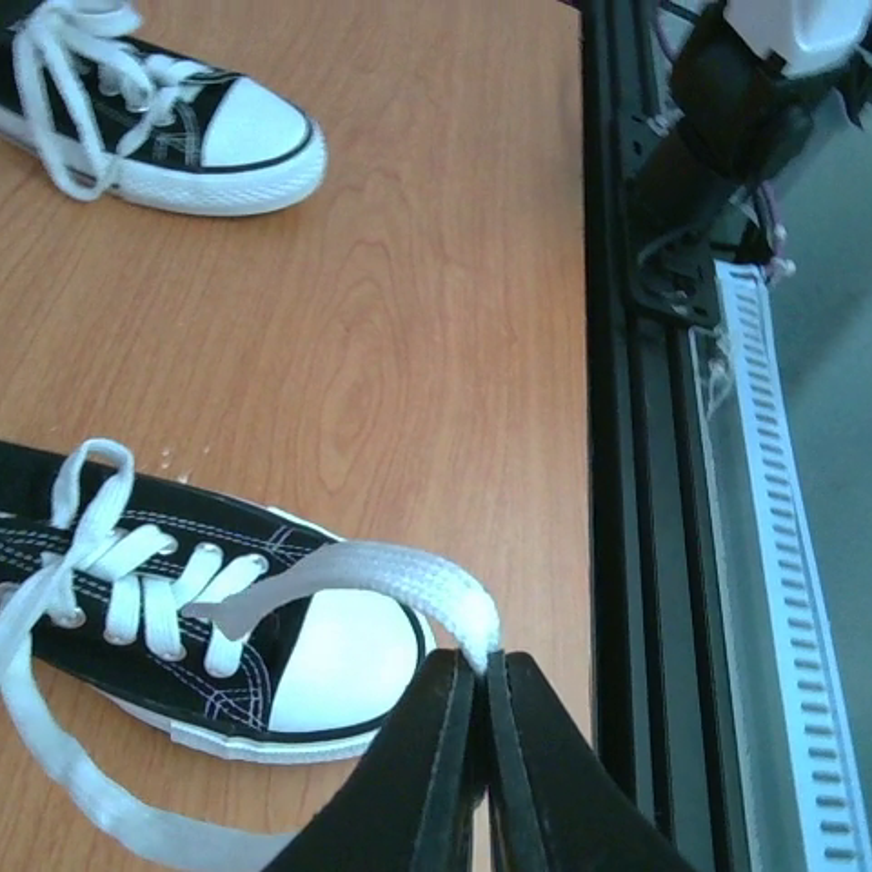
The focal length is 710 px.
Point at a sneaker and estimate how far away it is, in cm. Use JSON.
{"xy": [86, 553], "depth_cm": 21.4}
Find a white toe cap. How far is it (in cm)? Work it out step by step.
Location: (255, 128)
Opposite edges: (215, 115), (284, 155)
Size in the image = √((284 - 215)² + (155 - 115)²) = 80 px
Real size ≈ 3.9 cm
Depth = focal length · real size / size in the image = 710 · 3.9 / 80 = 34.6 cm
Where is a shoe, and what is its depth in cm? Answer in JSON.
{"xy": [133, 118], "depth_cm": 34.5}
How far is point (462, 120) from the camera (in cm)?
48.8
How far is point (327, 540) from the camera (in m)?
0.284
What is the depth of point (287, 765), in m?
0.268
